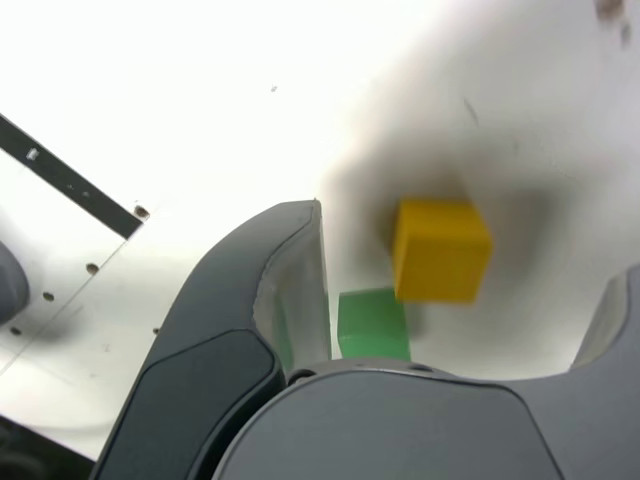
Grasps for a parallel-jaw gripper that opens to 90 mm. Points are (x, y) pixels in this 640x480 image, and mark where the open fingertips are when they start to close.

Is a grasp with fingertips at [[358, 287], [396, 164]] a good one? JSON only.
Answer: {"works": false, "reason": "slips"}

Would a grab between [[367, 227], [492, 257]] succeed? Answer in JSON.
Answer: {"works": true}

